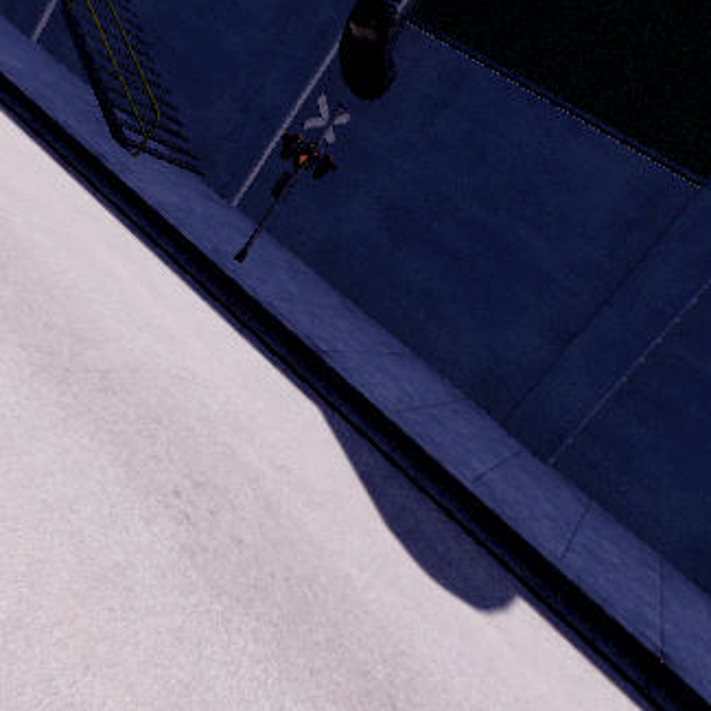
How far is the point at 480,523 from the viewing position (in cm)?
834

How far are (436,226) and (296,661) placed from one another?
32.7 ft

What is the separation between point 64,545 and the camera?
378 cm

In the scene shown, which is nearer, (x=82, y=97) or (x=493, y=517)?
(x=493, y=517)

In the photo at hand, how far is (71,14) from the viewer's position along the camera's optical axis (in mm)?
13132

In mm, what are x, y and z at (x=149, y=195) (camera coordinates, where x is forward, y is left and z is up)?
(10691, 3316, 2572)

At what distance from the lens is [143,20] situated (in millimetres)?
15703

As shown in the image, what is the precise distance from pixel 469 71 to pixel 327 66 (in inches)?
115

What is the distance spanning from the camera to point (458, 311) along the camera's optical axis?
512 inches

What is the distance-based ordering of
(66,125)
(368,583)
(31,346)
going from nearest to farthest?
(31,346), (368,583), (66,125)

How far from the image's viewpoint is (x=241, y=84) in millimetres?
14701

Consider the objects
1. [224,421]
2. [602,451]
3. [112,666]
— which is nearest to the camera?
[112,666]

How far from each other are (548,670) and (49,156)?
9.17 meters

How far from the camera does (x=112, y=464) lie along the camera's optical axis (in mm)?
4685

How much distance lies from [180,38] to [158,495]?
13.7 meters

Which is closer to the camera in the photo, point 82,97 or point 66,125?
point 66,125

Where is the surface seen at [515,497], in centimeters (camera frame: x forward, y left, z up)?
(942, -195, -177)

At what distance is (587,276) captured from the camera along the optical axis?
40.1 ft

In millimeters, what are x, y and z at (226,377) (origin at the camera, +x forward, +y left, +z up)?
(7281, 1395, -210)

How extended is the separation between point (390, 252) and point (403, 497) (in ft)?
22.1

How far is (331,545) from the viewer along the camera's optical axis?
579 cm

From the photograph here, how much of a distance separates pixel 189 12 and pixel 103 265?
10257mm

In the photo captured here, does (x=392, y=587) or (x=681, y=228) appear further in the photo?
(x=681, y=228)
